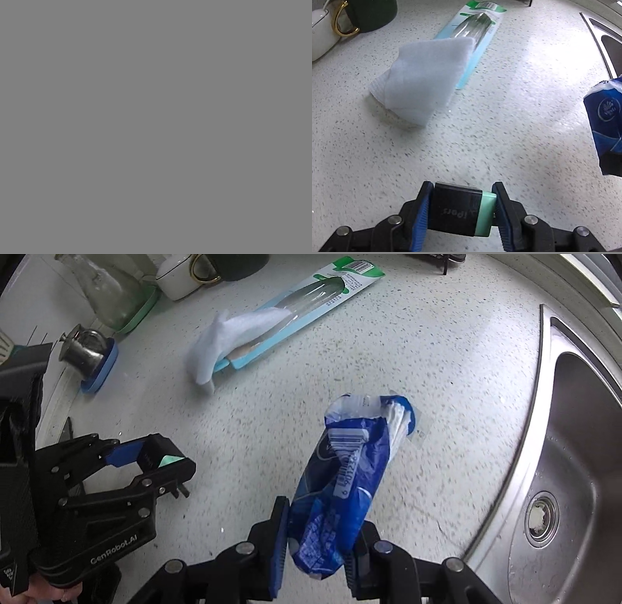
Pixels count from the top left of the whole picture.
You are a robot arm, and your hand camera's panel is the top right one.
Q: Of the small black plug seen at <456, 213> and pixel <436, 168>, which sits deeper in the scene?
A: Pixel <436, 168>, I'd say.
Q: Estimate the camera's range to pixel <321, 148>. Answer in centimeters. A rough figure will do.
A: Depth: 16 centimeters.
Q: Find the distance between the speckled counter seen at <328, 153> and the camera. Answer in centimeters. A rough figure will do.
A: Maybe 15 centimeters.
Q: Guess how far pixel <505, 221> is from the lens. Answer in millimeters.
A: It's about 77 millimeters away.
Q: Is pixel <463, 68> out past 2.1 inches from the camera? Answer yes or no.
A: Yes
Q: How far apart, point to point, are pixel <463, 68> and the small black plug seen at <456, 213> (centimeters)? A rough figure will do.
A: Just about 10 centimeters.
